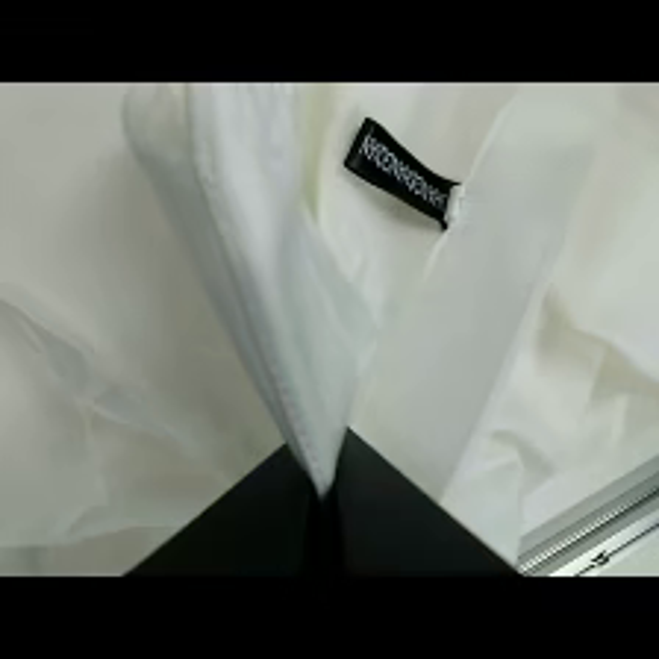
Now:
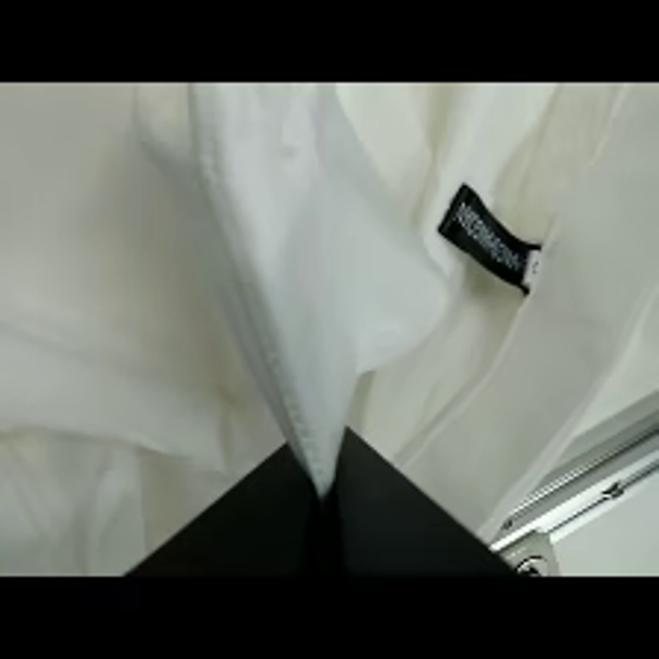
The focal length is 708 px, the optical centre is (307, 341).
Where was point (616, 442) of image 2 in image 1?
[600, 516]
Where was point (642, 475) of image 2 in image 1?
[624, 545]
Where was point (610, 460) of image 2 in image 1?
[595, 532]
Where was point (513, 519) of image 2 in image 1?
hidden
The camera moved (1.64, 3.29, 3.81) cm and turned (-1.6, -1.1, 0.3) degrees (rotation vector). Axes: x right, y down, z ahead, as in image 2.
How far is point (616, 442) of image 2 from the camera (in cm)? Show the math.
Same point in image 1: (600, 516)
Lens distortion: small
With the camera's turn undone = (600, 516) rotated by (1.6, 1.1, -0.3) degrees = (615, 495)
Disparity in y = 495 - 442 = 53 px
Pixels from centre = 495 - 341 = 154 px
Depth = (focal length * move down - pixels from centre * move ahead) / disparity = (708 * 3.29 - 154 * 3.81) / 53 = (2329.32 - 586.74) / 53 = 1742.58 / 53 = 32.9 cm
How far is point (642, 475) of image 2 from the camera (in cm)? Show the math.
Same point in image 1: (624, 545)
Lens distortion: small
With the camera's turn undone = (624, 545) rotated by (1.6, 1.1, -0.3) degrees = (639, 524)
Disparity in y = 524 - 475 = 49 px
Pixels from centre = 524 - 341 = 183 px
Depth = (focal length * move down - pixels from centre * move ahead) / disparity = (708 * 3.29 - 183 * 3.81) / 49 = (2329.32 - 697.23) / 49 = 1632.09 / 49 = 33.3 cm
